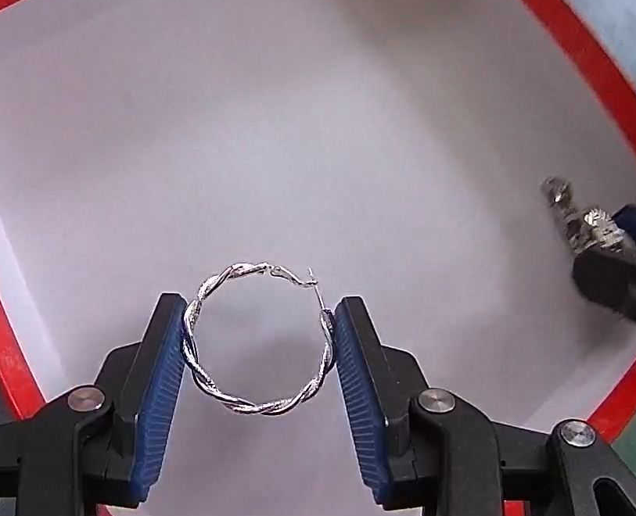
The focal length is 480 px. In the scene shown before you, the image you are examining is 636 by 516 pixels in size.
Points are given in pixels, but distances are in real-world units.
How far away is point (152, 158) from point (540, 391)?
14.4 centimetres

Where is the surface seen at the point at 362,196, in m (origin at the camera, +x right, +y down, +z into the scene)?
(0.014, -0.019, 0.149)

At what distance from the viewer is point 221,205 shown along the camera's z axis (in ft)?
0.454

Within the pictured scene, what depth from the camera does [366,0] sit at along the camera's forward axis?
17.5cm

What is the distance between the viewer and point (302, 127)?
15.2 centimetres

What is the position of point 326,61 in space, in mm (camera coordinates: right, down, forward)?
(4, -70, 162)

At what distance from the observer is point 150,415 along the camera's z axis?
78 millimetres

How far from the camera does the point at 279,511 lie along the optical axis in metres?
0.118

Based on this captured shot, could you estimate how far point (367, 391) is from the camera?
0.290ft

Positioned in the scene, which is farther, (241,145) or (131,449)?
(241,145)

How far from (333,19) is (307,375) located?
12.9 cm

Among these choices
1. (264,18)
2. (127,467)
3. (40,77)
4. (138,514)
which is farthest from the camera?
(264,18)

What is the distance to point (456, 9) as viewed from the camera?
7.16 inches

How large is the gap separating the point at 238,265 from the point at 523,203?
0.102 meters

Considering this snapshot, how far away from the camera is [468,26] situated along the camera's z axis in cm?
18.1

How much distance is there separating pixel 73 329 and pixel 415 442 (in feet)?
0.305

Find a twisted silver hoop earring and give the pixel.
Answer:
[260, 341]

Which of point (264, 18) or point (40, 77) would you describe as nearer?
point (40, 77)
